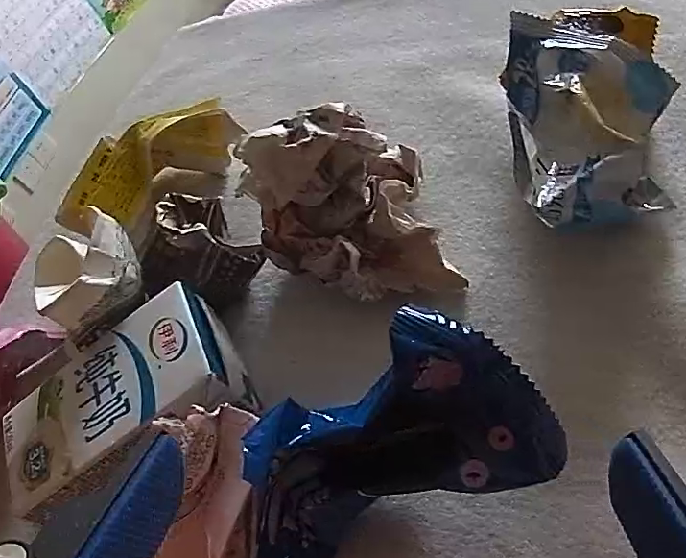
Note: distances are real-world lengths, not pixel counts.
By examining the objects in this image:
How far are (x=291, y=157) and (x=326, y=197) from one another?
0.090ft

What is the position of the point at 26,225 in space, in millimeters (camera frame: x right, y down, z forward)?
(-974, -163, 1619)

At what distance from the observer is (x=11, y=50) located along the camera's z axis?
1.49 metres

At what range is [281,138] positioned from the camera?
0.653ft

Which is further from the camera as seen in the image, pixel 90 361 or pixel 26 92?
pixel 26 92

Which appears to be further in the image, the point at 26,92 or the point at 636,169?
the point at 26,92

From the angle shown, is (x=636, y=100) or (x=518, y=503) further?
(x=636, y=100)

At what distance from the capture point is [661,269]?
185 millimetres

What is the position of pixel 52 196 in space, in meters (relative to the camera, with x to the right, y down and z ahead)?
(-0.924, -0.259, 1.696)

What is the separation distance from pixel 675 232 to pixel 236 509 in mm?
176

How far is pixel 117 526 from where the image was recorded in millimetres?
85

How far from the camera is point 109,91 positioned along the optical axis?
1.85 metres

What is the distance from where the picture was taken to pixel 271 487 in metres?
0.16

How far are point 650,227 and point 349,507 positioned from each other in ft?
0.47

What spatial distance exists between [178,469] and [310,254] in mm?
123

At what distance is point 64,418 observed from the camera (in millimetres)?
210

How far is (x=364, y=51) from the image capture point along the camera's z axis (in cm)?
33.3

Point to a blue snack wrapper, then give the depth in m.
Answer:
(424,433), 0.147 m
